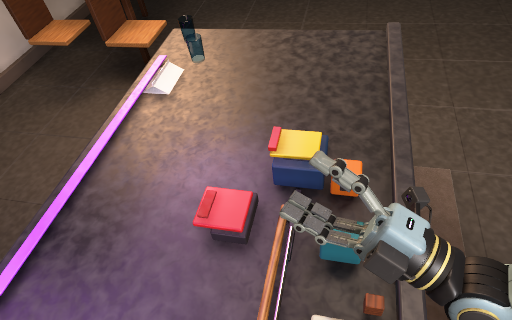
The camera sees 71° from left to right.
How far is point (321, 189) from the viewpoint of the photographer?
1056mm

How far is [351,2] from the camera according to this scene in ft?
12.25

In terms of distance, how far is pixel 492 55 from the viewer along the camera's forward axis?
286.1cm

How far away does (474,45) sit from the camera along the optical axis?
9.779 feet

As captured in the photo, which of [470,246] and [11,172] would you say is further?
[11,172]

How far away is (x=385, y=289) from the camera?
845 mm

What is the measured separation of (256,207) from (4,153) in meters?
2.48

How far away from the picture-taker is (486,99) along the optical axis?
8.268 ft

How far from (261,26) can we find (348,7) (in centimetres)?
91.8

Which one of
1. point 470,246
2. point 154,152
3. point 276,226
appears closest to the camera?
point 276,226

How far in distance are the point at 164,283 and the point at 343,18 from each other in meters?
3.29

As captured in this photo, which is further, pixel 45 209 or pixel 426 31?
pixel 426 31

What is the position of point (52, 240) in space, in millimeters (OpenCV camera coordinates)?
(-586, 232, 1038)

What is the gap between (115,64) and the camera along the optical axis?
11.063 ft

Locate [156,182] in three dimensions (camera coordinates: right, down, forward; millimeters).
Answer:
(-317, 72, 1149)

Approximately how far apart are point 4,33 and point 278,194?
3.47 metres

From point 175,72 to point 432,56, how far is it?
2.31 meters

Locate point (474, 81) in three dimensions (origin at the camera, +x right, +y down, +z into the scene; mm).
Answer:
(1616, -581, 2666)

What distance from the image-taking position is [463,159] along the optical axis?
2.18m

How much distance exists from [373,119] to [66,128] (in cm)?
242.8

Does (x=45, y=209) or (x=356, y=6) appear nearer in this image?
(x=45, y=209)

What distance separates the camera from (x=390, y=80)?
1329 mm

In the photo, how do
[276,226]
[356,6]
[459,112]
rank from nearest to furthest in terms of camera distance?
[276,226] → [459,112] → [356,6]
